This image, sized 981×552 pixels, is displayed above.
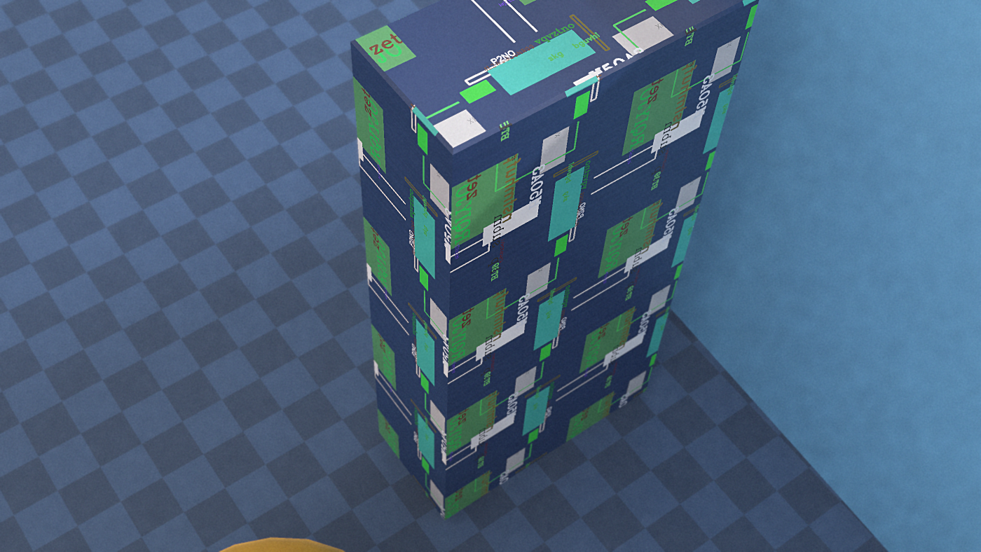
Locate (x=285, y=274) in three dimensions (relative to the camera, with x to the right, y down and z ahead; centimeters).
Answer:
(-7.5, 0.0, 44.5)

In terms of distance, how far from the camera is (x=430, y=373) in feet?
1.075

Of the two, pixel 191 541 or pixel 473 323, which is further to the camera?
pixel 191 541

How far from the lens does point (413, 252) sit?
0.292 metres

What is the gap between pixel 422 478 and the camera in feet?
1.275

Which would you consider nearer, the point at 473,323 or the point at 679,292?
the point at 473,323

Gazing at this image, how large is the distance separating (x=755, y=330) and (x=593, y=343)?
6.8 cm

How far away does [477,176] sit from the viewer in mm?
256

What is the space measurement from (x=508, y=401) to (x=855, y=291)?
0.104 meters

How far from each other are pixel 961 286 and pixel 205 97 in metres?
0.310

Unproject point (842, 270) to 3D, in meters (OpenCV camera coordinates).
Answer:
(0.100, -0.001, 0.345)

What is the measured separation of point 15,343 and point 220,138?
11.4cm

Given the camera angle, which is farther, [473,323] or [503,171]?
[473,323]

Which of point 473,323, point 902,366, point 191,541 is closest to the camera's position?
point 473,323

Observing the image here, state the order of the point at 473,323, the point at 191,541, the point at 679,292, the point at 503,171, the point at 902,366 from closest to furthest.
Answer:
the point at 503,171
the point at 473,323
the point at 902,366
the point at 191,541
the point at 679,292

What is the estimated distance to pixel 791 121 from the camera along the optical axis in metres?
0.334

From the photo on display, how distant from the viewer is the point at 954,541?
35.8 centimetres

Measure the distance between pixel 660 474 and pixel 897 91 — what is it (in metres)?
0.162

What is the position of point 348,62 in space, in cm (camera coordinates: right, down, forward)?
(-5.9, -8.9, 50.8)

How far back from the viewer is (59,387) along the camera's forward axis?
16.30 inches

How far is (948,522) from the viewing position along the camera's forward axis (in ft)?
1.169

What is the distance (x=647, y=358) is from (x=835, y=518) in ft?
0.265

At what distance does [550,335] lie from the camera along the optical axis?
338mm
